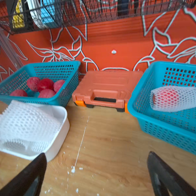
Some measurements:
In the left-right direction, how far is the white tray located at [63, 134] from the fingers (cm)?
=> left by 11.0 centimetres
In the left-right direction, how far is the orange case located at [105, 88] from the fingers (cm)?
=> right by 2.7 centimetres
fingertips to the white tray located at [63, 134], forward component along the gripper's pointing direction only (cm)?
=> ~19.1 centimetres
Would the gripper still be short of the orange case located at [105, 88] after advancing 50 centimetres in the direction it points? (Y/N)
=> N
